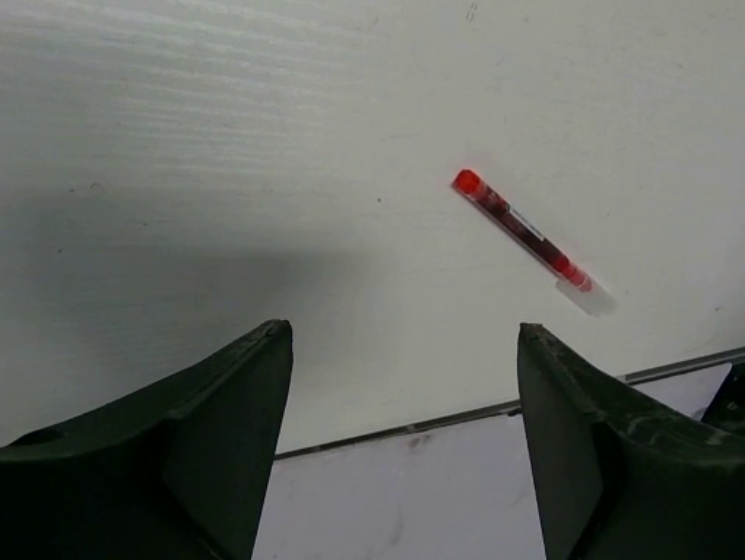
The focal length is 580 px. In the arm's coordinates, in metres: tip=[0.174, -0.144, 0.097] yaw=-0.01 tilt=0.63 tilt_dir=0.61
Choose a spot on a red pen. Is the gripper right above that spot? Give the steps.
Red pen: pixel (533, 239)
Going straight down, the gripper lands at: (290, 213)
Error right in the image ≈ 0.112 m
Error up in the image ≈ -0.037 m
Image right, in the arm's axes = (cos(yaw), sin(yaw)) = (cos(-0.01), sin(-0.01)) = (1.000, -0.010)
Image up, in the arm's axes = (-sin(yaw), cos(yaw)) = (0.010, 1.000)
Move = error right * image right + error up * image up = 0.112 * (1.000, -0.010) + (-0.037) * (0.010, 1.000) = (0.112, -0.038) m
Target = tip + move = (0.174, -0.144) + (0.112, -0.038) = (0.286, -0.182) m
Length of the move = sqrt(0.112^2 + (-0.038)^2) = 0.118 m
Lined up (within 0.02 m)? 0.118 >= 0.02, so no
